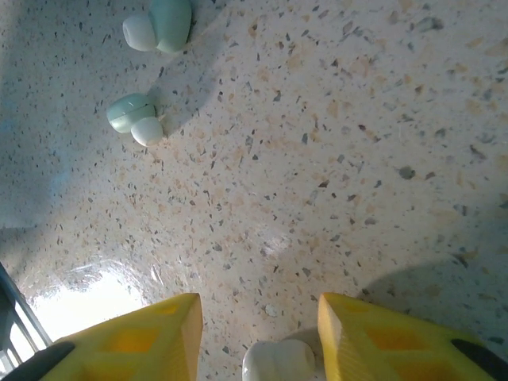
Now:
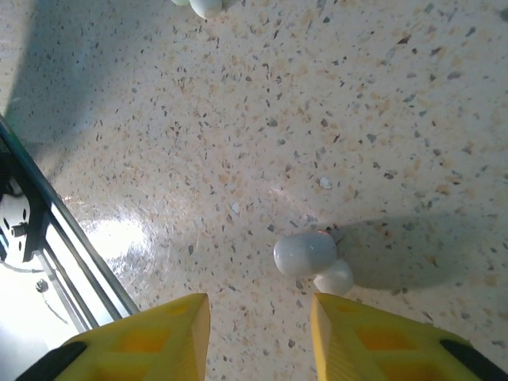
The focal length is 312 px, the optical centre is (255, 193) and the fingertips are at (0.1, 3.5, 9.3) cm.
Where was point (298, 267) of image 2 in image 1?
out of view
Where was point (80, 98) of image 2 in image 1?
[41, 200]
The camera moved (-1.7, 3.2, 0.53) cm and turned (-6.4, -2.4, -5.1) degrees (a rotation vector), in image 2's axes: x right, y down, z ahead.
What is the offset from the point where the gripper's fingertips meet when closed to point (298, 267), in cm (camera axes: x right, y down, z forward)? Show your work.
In image 1: out of view, so can't triangulate
Estimated depth: about 9.8 cm
Right of the camera = (x - centre x) * depth / focal length = (298 - 255) * 9.8 / 312 = 1.4 cm
Down from the camera = (y - centre y) * depth / focal length = (267 - 193) * 9.8 / 312 = 2.3 cm
Offset = (right, down, depth) - fingertips = (1.4, 2.3, 9.8) - (0.1, 3.5, 9.3) = (1.3, -1.2, 0.5) cm
Is that point where the fingertips would close? maybe
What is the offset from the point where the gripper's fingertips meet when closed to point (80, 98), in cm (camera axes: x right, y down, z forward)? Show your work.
In image 1: (41, 200)
Lens distortion: small
With the camera's turn undone = (41, 200) rotated by (6.4, 2.4, 5.1) degrees = (60, 147)
Shift in y = 147 - 98 = 49 px
Pixels from centre = 147 - 193 = -46 px
Depth = (focal length * move down - pixels from centre * move ahead) / shift = (312 * 3.2 - (-46) * 0.53) / 49 = (998.4 - (-24.38)) / 49 = 1022.78 / 49 = 20.9 cm
Right of the camera: about -11.9 cm
Down from the camera: about -6.5 cm
Offset = (right, down, depth) - fingertips = (-11.9, -6.5, 20.9) - (0.1, 3.5, 9.3) = (-12.0, -10.0, 11.6) cm
Is that point where the fingertips would close? no
